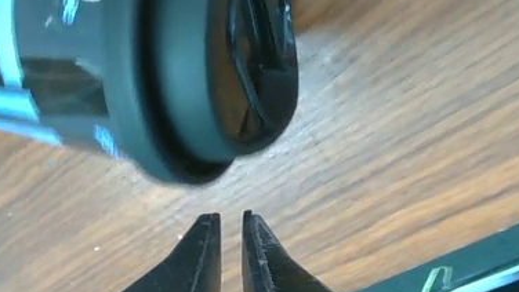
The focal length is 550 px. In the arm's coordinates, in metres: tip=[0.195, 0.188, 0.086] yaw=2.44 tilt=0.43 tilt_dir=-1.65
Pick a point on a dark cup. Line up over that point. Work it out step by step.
Dark cup: at (116, 22)
Spot straight below the gripper: (284, 112)
Offset right in the picture ≈ -0.022 m
Offset up in the picture ≈ 0.059 m
Picture right, in the arm's axes = (cos(yaw), sin(yaw)) = (cos(2.44), sin(2.44)) = (-0.764, 0.645)
Picture up, in the arm's axes = (-sin(yaw), cos(yaw)) = (-0.645, -0.764)
Move = offset right · picture right + offset up · picture up = -0.022 · (-0.764, 0.645) + 0.059 · (-0.645, -0.764) = (-0.021, -0.059) m
Target = tip + move = (0.195, 0.188) + (-0.021, -0.059) = (0.174, 0.129) m
Distance to move = √((-0.021)² + (-0.059)²) = 0.063 m
Lined up before moving (within 0.02 m)? 0.063 ≥ 0.02, so no
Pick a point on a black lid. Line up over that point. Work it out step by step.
Black lid: at (202, 72)
Spot straight below the gripper: (284, 112)
Offset right in the picture ≈ -0.004 m
Offset up in the picture ≈ 0.048 m
Picture right, in the arm's axes = (cos(yaw), sin(yaw)) = (cos(2.44), sin(2.44)) = (-0.764, 0.645)
Picture up, in the arm's axes = (-sin(yaw), cos(yaw)) = (-0.645, -0.764)
Move = offset right · picture right + offset up · picture up = -0.004 · (-0.764, 0.645) + 0.048 · (-0.645, -0.764) = (-0.028, -0.039) m
Target = tip + move = (0.195, 0.188) + (-0.028, -0.039) = (0.167, 0.149) m
Distance to move = √((-0.028)² + (-0.039)²) = 0.048 m
Lined up before moving (within 0.02 m)? 0.048 ≥ 0.02, so no
